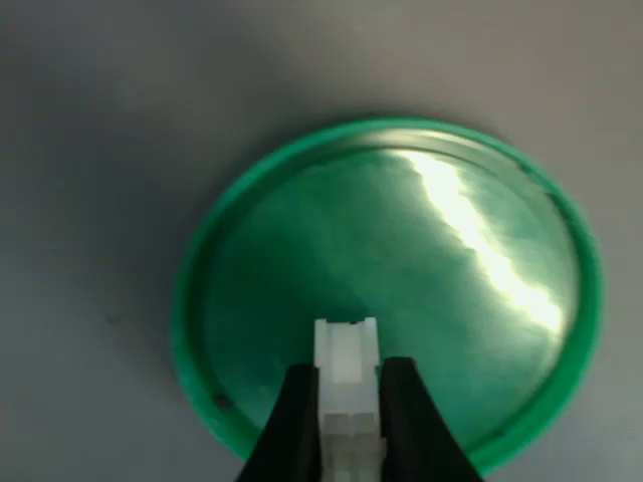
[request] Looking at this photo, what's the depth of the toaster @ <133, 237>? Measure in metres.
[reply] No toaster in view, so I can't say.
